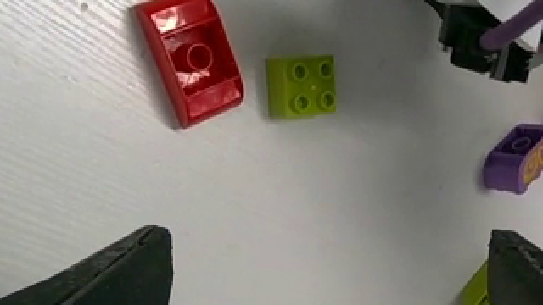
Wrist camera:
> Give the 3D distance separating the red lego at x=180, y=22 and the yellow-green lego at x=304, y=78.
approx 7.0 centimeters
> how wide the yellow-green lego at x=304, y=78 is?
My estimate is 3.6 centimeters.
